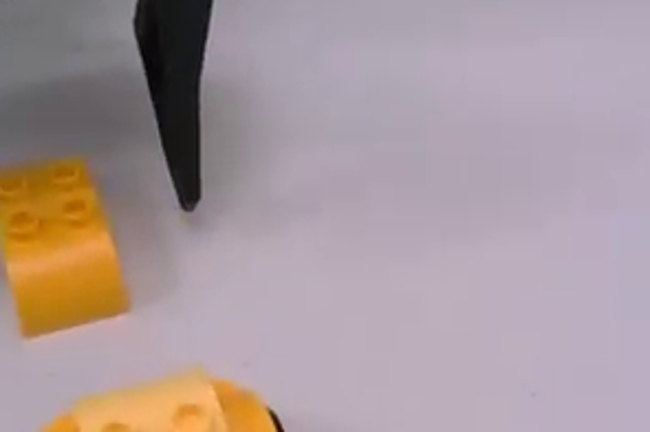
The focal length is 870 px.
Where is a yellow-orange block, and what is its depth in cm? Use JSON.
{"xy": [53, 232], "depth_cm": 24.9}
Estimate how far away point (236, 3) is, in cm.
35.4
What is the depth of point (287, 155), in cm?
29.7
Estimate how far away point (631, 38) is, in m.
0.33
